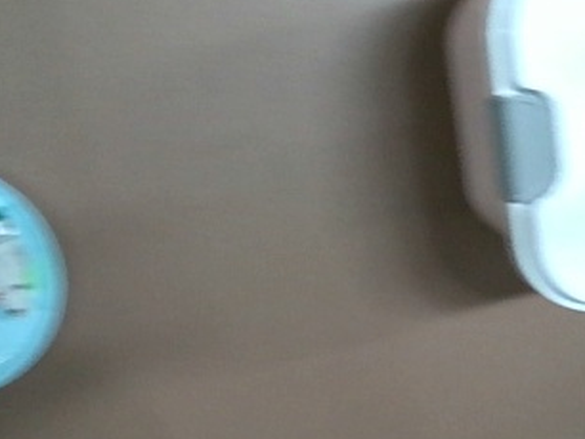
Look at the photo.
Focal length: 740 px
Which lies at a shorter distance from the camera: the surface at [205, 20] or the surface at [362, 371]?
The surface at [205, 20] is nearer the lens.
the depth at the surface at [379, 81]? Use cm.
Somewhere near 57.1 cm.
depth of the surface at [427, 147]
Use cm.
Around 59.0 cm.
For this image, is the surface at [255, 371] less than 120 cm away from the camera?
yes
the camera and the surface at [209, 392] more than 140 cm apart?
no
